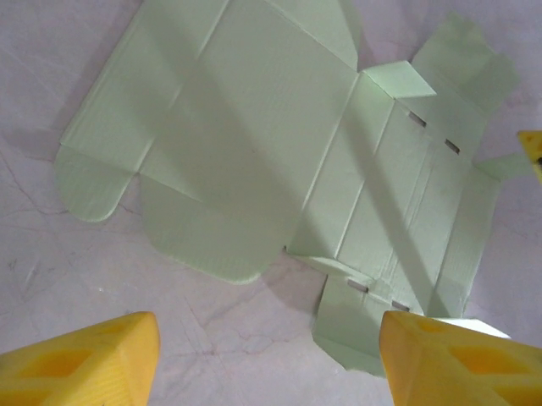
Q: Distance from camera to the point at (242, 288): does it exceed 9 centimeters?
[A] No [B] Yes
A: [B] Yes
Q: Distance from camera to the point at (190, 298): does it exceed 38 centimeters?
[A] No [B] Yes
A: [A] No
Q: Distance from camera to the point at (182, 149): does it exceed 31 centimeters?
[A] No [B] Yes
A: [A] No
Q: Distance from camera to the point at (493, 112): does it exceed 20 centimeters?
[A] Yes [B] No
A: [A] Yes
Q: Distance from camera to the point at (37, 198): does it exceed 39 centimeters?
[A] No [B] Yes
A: [A] No
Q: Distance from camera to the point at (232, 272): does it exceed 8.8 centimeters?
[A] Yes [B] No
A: [A] Yes
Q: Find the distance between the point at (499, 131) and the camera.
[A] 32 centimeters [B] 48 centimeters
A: [A] 32 centimeters
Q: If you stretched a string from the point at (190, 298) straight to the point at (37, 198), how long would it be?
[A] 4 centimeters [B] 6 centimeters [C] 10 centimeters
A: [C] 10 centimeters
